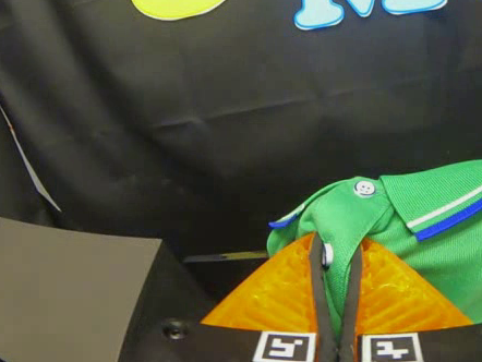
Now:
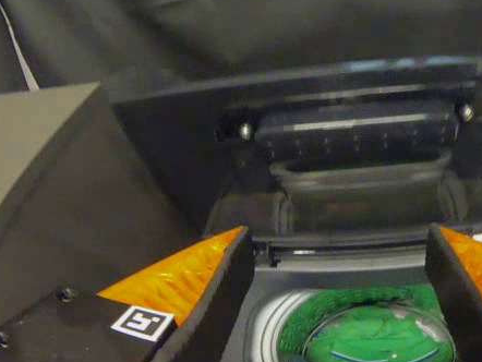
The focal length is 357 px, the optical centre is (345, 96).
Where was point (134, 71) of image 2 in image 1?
[136, 179]
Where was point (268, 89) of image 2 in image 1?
hidden
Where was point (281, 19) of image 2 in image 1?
[270, 140]
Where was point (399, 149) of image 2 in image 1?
hidden
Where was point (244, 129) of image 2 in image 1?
hidden
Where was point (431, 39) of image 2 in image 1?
[400, 151]
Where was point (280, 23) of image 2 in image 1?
[269, 144]
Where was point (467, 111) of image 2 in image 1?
hidden
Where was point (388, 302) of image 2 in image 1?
out of view
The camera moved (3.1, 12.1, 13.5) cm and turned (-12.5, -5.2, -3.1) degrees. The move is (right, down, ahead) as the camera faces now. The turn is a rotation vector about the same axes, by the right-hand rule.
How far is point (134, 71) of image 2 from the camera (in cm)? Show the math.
Match in image 1: (136, 179)
Lens distortion: too large to triangulate
Depth by eye ≈ 82.5 cm
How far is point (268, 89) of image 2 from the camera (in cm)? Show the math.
Match in image 1: hidden, so can't triangulate
Depth by eye ≈ 22.7 cm
